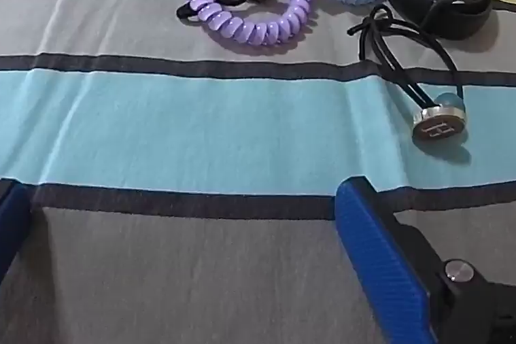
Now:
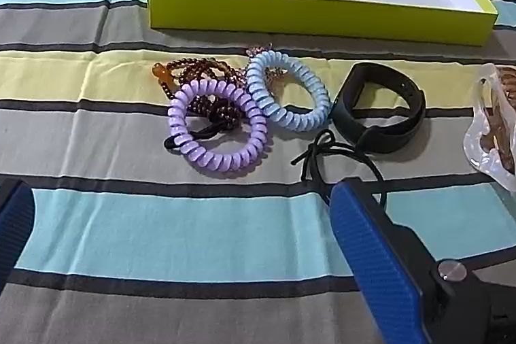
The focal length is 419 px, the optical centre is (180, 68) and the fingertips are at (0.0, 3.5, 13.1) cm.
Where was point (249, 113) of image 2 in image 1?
out of view
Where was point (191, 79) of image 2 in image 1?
out of view
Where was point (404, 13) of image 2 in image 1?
out of view
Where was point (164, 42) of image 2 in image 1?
out of view
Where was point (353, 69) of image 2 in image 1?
out of view
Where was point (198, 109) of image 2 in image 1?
out of view
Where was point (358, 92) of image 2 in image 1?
out of view
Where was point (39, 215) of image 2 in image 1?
[4, 107]
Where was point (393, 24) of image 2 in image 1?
out of view
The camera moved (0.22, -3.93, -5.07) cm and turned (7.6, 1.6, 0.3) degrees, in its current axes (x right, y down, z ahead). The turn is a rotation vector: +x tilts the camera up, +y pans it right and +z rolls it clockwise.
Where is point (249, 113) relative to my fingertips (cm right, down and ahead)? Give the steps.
Same point in image 1: out of view, so can't triangulate
Depth ≈ 22.3 cm
Right of the camera = (x - centre x) * depth / focal length = (249 - 180) * 22.3 / 419 = 3.7 cm
Down from the camera = (y - centre y) * depth / focal length = (113 - 68) * 22.3 / 419 = 2.4 cm
Offset = (right, down, depth) - fingertips = (3.7, 2.4, 22.3) - (0.0, 3.5, 13.1) = (3.7, -1.1, 9.2) cm
Between the fingers? no
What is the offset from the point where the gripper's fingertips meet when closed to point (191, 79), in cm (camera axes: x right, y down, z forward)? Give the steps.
Same point in image 1: out of view, so can't triangulate
Depth ≈ 24.4 cm
Right of the camera = (x - centre x) * depth / focal length = (191 - 180) * 24.4 / 419 = 0.6 cm
Down from the camera = (y - centre y) * depth / focal length = (79 - 68) * 24.4 / 419 = 0.6 cm
Offset = (right, down, depth) - fingertips = (0.6, 0.6, 24.4) - (0.0, 3.5, 13.1) = (0.6, -2.9, 11.3) cm
Between the fingers? no
